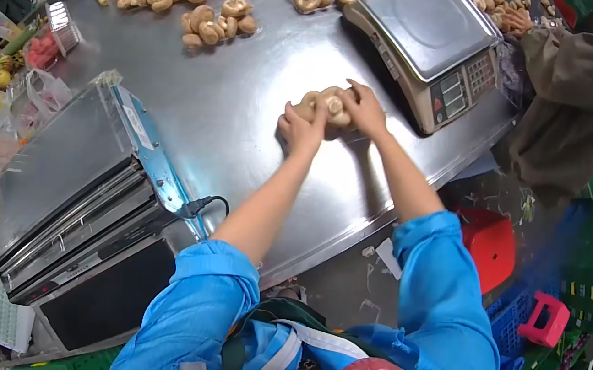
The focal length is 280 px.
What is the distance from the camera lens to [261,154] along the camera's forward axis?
567mm

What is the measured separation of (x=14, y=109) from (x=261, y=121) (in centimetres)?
80.2

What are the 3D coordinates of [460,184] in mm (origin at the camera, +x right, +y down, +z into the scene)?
(1039, 7, 1557)

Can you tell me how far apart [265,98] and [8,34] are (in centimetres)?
99.6

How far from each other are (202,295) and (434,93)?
0.571 metres

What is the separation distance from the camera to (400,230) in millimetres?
400

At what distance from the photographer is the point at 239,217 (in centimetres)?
36.9

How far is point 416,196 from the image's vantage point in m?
0.414

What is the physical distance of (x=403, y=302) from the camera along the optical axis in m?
0.321

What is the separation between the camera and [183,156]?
0.584m

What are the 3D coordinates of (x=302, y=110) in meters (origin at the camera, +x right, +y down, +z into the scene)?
(0.013, -0.134, 0.498)

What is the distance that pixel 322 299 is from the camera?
1405 mm

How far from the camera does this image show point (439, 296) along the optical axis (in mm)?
281

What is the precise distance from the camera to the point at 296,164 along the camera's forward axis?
0.435 metres

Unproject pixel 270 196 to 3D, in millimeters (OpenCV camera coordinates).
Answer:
(-35, 16, 384)

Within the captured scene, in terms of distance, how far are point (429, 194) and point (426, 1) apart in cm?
47.4

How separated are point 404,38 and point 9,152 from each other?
3.346ft
